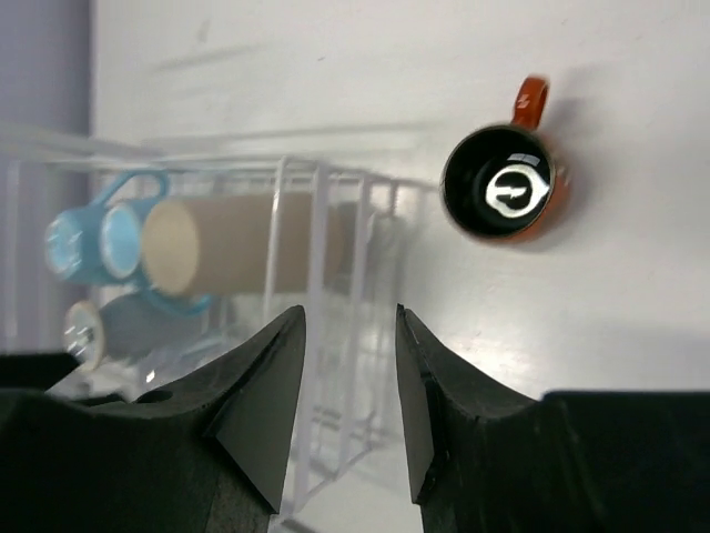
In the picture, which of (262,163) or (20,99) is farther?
(20,99)

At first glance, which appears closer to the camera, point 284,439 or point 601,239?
point 284,439

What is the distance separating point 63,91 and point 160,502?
0.785 meters

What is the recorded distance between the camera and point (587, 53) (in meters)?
0.293

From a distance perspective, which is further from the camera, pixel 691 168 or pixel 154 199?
pixel 154 199

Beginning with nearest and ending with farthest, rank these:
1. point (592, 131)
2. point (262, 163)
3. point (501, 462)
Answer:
point (501, 462) < point (592, 131) < point (262, 163)

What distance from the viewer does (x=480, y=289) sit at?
13.41 inches

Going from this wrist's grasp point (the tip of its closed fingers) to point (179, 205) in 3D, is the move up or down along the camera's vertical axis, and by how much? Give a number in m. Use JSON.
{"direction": "up", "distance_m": 0.053}

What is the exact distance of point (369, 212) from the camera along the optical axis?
15.35 inches

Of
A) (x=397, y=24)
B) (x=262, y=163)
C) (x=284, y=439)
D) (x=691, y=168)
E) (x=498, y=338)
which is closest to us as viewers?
(x=284, y=439)

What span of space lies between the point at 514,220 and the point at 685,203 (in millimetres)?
102

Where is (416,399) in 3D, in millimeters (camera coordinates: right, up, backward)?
(11, -28, -90)

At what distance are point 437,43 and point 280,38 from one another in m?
0.177

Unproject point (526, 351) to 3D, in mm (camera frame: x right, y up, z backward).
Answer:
(122, -65, -324)

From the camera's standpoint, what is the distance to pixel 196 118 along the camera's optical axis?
511mm

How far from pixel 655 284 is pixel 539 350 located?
87 mm

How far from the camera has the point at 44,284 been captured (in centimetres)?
65.2

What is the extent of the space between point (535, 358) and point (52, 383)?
35.7cm

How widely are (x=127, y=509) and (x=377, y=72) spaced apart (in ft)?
1.268

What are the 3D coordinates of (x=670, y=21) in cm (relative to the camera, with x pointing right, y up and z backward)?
(19.1, 15.0, -26.8)

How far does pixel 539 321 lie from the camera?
31.8 centimetres

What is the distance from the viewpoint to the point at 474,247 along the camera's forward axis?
342 millimetres

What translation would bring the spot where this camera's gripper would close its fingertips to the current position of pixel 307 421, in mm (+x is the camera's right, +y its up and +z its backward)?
(-35, -96, -166)

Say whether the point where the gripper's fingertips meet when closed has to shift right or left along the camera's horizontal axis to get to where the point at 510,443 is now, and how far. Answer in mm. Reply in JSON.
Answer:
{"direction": "right", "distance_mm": 19}

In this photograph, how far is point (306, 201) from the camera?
13.43 inches

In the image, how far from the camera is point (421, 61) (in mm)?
358

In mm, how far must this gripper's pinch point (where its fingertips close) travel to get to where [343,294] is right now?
263
